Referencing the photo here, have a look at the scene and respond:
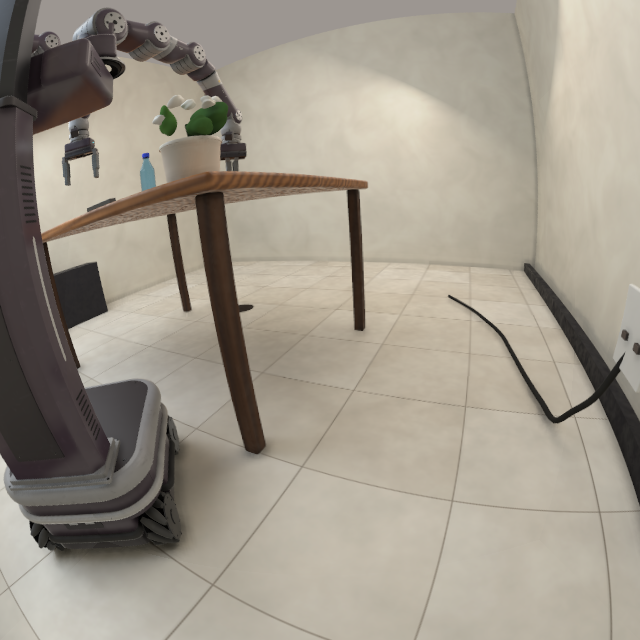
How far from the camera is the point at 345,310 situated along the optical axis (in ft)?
6.401

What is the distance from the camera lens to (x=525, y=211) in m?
2.433

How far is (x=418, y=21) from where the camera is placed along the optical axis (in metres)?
2.093

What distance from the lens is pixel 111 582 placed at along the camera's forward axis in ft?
1.432

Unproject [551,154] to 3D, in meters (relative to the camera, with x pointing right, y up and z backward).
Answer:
(1.707, 1.220, -1.749)

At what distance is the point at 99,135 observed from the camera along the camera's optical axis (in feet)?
7.373

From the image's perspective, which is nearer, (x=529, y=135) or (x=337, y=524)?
(x=337, y=524)

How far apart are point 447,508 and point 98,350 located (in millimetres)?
1939

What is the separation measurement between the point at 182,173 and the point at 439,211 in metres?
2.638

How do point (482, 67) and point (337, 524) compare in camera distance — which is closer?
point (337, 524)

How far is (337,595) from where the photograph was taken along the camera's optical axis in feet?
1.509

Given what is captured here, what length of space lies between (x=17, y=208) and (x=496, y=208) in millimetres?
3159

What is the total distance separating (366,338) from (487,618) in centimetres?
128.5

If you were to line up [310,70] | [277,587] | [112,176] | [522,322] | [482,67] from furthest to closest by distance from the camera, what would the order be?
[310,70]
[112,176]
[482,67]
[522,322]
[277,587]

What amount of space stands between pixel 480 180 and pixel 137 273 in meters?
3.471

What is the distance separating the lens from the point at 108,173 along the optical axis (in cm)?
245.4

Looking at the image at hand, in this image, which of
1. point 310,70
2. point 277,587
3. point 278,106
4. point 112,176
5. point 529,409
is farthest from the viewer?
point 278,106

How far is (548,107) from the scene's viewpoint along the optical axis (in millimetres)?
1588

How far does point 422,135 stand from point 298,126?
1.314 metres

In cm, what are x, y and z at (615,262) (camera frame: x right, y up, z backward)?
(124.0, 24.1, -94.9)

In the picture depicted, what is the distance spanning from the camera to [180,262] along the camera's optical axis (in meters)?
2.063

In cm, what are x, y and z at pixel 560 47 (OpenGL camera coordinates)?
(141.0, 159.8, -103.5)

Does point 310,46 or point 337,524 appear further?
point 310,46
